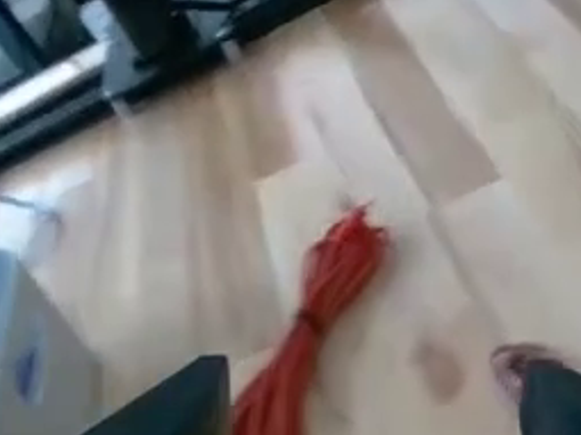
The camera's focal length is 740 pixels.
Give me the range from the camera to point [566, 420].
about 8.6cm

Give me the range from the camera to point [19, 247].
about 57.2cm

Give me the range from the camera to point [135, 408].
about 8.6cm

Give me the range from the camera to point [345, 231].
about 37.8cm

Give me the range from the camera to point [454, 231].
about 37.2cm

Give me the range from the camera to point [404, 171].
about 42.7cm

